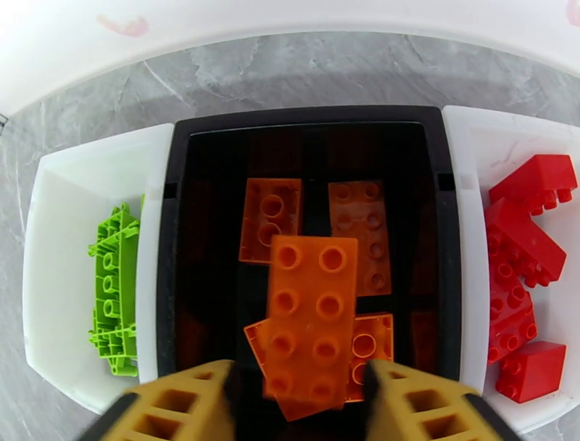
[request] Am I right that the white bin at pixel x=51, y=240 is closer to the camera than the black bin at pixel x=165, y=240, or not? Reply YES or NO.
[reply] NO
